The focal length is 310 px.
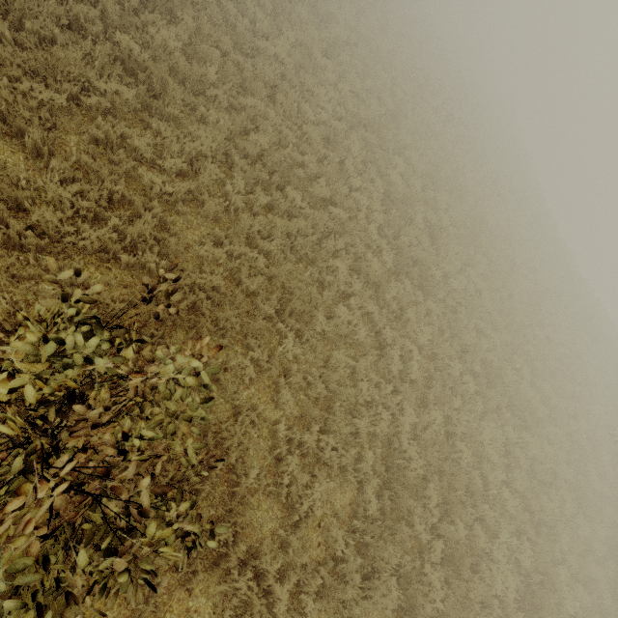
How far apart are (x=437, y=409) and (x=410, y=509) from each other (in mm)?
2495

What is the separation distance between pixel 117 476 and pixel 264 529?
3725 mm

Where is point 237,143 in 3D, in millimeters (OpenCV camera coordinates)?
(-1590, -3659, 6828)

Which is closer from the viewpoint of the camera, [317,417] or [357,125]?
[317,417]

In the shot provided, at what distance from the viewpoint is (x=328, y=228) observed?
7676mm

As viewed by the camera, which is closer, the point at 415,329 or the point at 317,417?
the point at 317,417

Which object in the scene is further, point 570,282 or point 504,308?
point 570,282

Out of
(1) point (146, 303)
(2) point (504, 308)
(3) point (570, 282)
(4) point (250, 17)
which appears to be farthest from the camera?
(3) point (570, 282)

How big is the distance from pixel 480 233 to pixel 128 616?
55.4 ft

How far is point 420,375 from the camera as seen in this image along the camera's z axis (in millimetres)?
7758

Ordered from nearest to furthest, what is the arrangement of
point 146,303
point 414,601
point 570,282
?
point 146,303 → point 414,601 → point 570,282

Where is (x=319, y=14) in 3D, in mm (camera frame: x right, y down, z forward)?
(441, -12836, 13445)

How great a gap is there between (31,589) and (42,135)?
5426mm

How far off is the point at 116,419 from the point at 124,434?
111 centimetres

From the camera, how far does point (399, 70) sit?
57.5 feet

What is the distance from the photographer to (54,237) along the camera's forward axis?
4.27 metres

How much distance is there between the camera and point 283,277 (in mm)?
6090

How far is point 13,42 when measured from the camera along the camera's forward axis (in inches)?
191

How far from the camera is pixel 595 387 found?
16.0m

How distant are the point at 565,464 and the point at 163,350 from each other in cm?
1409

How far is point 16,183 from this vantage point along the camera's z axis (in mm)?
4344

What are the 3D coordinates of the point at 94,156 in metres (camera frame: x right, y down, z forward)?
(-3.60, -2.55, 5.18)

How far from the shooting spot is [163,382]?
2.11 metres
